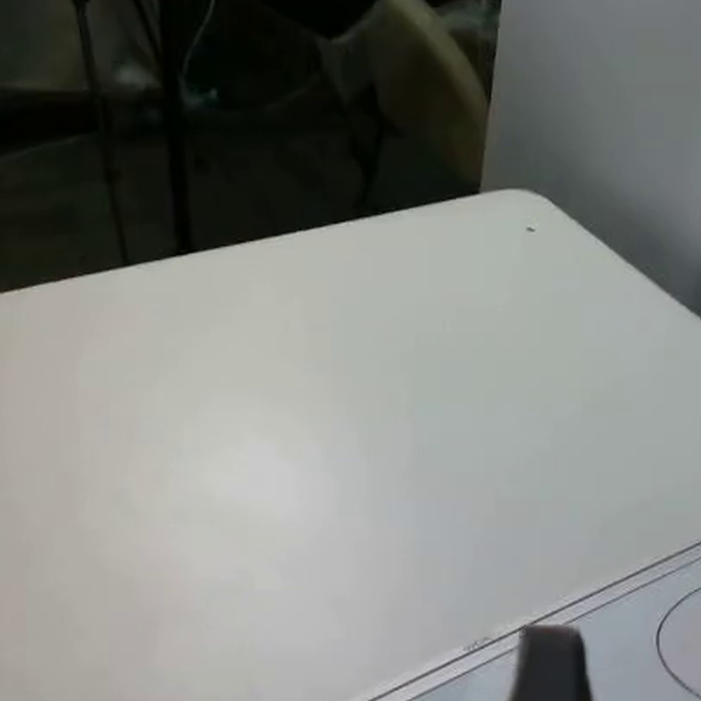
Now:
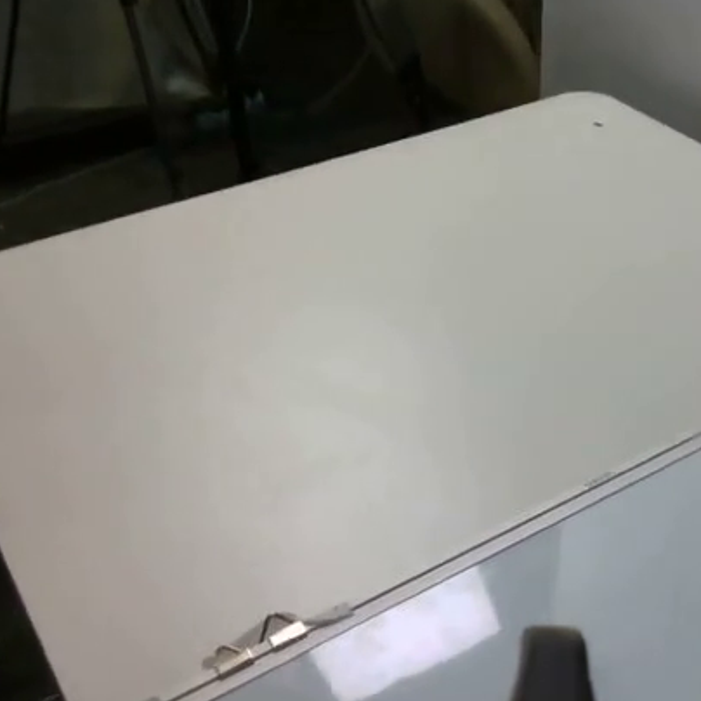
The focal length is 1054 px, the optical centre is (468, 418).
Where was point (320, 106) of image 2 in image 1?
[273, 110]
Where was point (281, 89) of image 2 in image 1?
[236, 89]
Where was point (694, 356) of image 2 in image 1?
[592, 506]
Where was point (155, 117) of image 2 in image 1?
[99, 110]
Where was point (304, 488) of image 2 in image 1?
[177, 627]
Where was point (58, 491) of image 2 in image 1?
out of view
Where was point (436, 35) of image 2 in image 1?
[393, 68]
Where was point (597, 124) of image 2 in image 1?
[531, 229]
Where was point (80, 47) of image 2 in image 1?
[29, 30]
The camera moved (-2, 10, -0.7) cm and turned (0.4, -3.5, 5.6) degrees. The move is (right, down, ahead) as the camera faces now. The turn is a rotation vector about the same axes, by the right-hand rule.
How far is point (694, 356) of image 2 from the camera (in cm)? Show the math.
Same point in image 1: (592, 506)
Lens distortion: small
Without the rotation = (592, 506) rotated by (-0.4, 3.5, -5.6) degrees = (666, 498)
Shift in y = 498 - 356 = 142 px
Pixels from centre = 498 - 418 = 80 px
Depth = (focal length · move down - pixels from centre · move ahead) / shift = (1054 · 10 - 80 · (-0.7)) / 142 = (10540 - (-56)) / 142 = 10596 / 142 = 74.6 cm
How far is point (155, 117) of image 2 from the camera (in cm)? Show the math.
Same point in image 1: (99, 110)
Lens distortion: small
Without the rotation = (99, 110) rotated by (-0.4, 3.5, -5.6) degrees = (143, 158)
Shift in y = 158 - 117 = 41 px
Pixels from centre = 158 - 418 = -260 px
Depth = (focal length · move down - pixels from centre · move ahead) / shift = (1054 · 10 - (-260) · (-0.7)) / 41 = (10540 - 182) / 41 = 10358 / 41 = 252.6 cm
